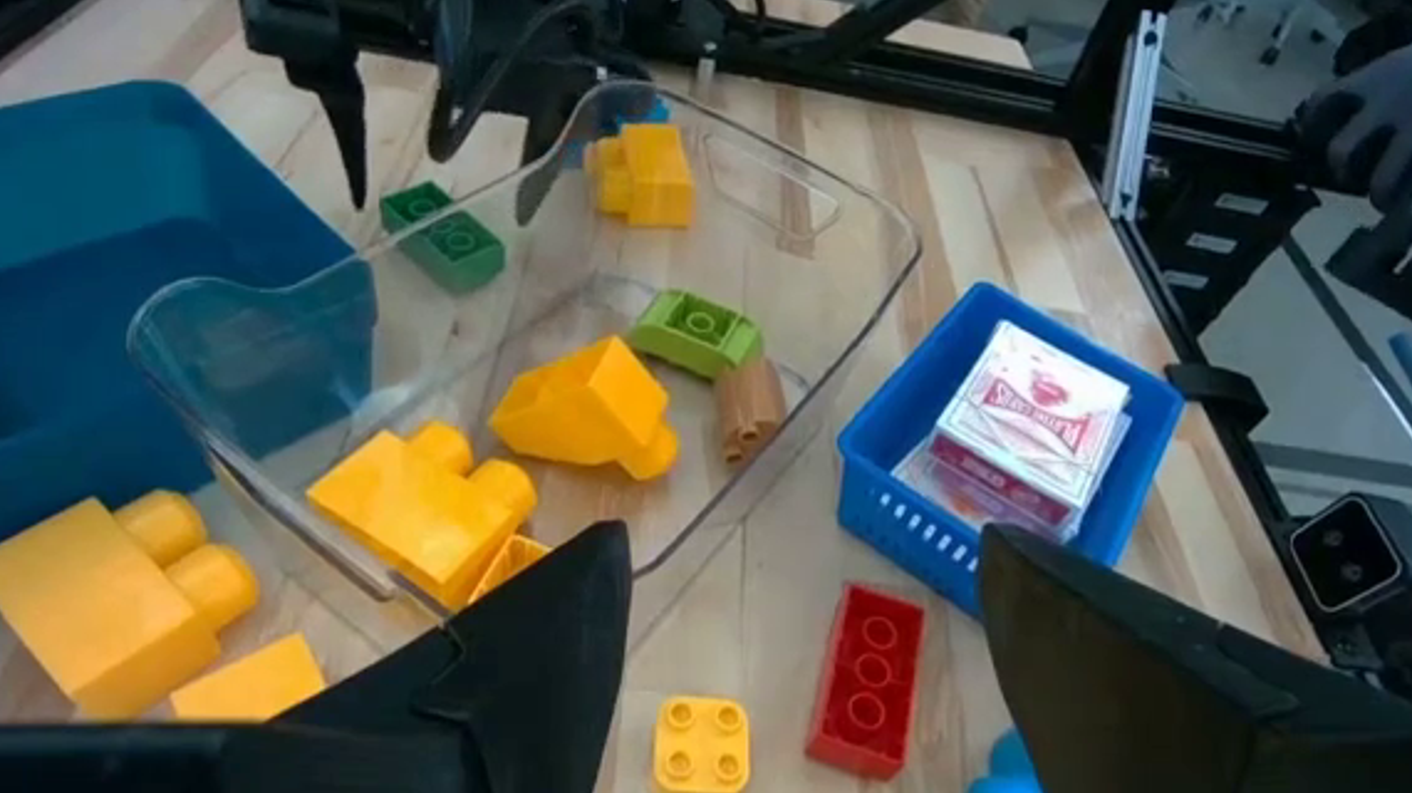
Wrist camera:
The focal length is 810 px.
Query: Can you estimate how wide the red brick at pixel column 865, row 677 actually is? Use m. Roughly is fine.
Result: 0.03 m
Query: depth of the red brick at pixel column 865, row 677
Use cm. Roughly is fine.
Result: 30 cm
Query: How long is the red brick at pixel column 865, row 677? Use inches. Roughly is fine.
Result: 3 in
